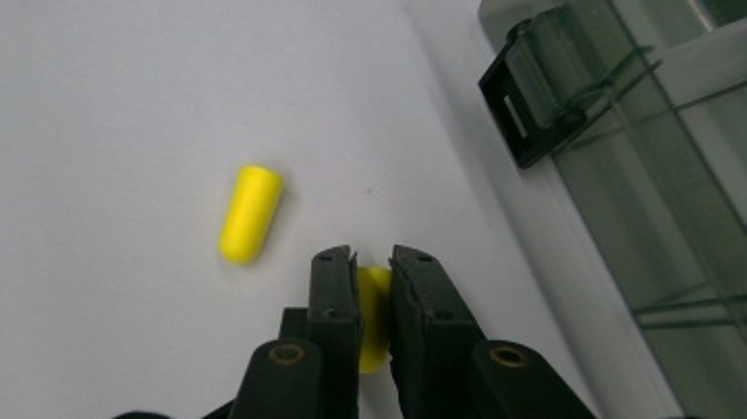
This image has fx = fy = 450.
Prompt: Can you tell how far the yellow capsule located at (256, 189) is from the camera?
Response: 113mm

